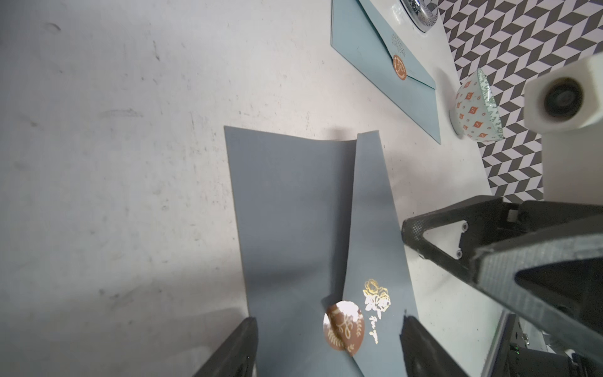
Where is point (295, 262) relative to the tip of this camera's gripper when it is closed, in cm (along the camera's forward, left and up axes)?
(2.6, 1.4, 1.8)

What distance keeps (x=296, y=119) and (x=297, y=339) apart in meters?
0.126

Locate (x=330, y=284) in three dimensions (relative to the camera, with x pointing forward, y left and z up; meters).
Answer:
(0.134, -0.007, -0.049)

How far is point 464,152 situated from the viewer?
0.396 metres

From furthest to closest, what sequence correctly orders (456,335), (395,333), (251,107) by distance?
(456,335) → (395,333) → (251,107)

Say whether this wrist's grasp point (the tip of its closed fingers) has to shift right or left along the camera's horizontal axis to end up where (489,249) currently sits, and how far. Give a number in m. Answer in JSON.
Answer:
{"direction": "right", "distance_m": 0.072}

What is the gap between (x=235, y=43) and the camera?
0.125 meters

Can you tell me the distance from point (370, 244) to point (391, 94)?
0.593 ft

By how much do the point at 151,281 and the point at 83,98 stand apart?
6.9cm

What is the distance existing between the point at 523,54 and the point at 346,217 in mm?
612

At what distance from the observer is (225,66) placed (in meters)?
0.119

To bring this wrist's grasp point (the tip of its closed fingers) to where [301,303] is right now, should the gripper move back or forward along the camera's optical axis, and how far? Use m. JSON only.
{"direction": "forward", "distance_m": 0.023}

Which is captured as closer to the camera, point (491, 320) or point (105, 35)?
point (105, 35)

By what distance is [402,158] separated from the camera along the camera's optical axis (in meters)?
0.232

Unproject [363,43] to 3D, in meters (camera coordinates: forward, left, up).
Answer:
(0.224, -0.046, 0.159)

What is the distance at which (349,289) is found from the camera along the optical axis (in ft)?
0.446

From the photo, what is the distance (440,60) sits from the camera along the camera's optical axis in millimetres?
409

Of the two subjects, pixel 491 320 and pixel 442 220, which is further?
pixel 491 320

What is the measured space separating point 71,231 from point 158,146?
40 millimetres

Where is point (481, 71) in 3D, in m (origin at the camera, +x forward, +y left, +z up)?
(0.357, -0.273, 0.209)

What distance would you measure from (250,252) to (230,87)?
0.283 ft

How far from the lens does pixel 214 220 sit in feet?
0.323

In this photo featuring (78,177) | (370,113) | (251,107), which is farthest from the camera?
(370,113)

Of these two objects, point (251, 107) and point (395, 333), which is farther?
point (395, 333)

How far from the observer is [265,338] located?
10.2 centimetres

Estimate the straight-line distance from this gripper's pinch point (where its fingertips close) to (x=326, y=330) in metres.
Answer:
0.037

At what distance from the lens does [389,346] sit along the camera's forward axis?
143 mm
